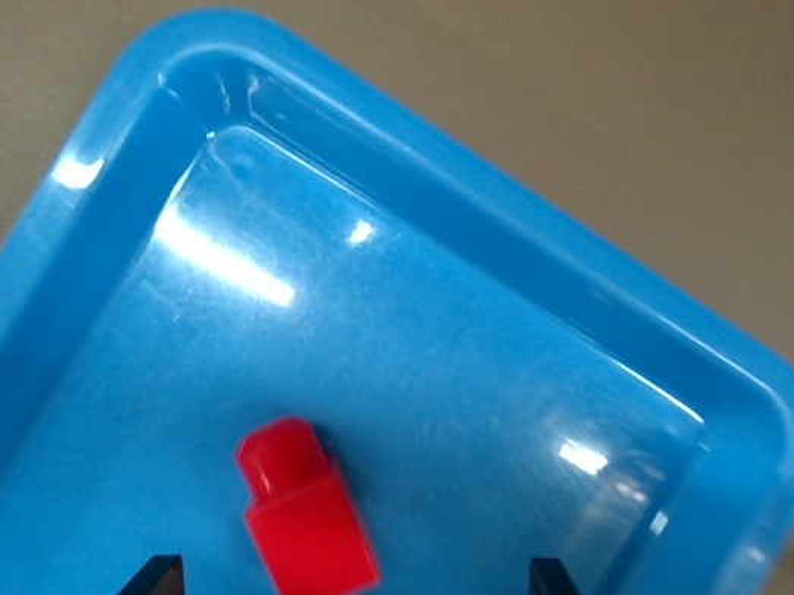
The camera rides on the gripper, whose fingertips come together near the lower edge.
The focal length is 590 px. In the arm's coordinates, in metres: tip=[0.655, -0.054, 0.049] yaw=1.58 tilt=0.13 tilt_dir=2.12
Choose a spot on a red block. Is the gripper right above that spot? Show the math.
Red block: at (305, 519)
Where the gripper would land: (353, 568)
Offset right in the picture ≈ -0.014 m
Offset up in the picture ≈ 0.016 m
Picture right, in the arm's axes = (cos(yaw), sin(yaw)) = (cos(1.58), sin(1.58)) = (-0.009, 1.000)
Picture up, in the arm's axes = (-sin(yaw), cos(yaw)) = (-1.000, -0.009)
Move = offset right · picture right + offset up · picture up = -0.014 · (-0.009, 1.000) + 0.016 · (-1.000, -0.009) = (-0.016, -0.014) m
Goal = tip + move = (0.655, -0.054) + (-0.016, -0.014) = (0.639, -0.068) m
Distance to move = √((-0.016)² + (-0.014)²) = 0.021 m
Lined up (within 0.02 m)? 0.021 ≥ 0.02, so no
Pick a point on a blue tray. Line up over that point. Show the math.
Blue tray: at (510, 204)
Where the gripper would land: (353, 568)
Offset right in the picture ≈ 0.051 m
Offset up in the picture ≈ 0.113 m
Picture right, in the arm's axes = (cos(yaw), sin(yaw)) = (cos(1.58), sin(1.58)) = (-0.009, 1.000)
Picture up, in the arm's axes = (-sin(yaw), cos(yaw)) = (-1.000, -0.009)
Move = offset right · picture right + offset up · picture up = 0.051 · (-0.009, 1.000) + 0.113 · (-1.000, -0.009) = (-0.113, 0.050) m
Goal = tip + move = (0.655, -0.054) + (-0.113, 0.050) = (0.542, -0.004) m
Distance to move = √((-0.113)² + 0.050²) = 0.124 m
Lined up before moving (within 0.02 m)? 0.124 ≥ 0.02, so no
